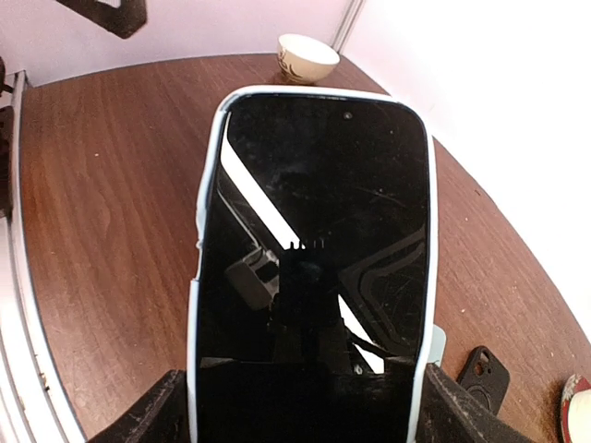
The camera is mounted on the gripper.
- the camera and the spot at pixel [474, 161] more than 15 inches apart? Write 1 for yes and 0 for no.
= 1
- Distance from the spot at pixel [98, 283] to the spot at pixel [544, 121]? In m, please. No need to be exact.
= 0.71
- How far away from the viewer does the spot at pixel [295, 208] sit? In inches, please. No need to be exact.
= 4
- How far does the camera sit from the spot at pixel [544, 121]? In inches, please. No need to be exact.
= 17
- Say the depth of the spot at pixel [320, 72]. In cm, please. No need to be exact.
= 51
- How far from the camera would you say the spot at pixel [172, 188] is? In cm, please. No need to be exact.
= 32
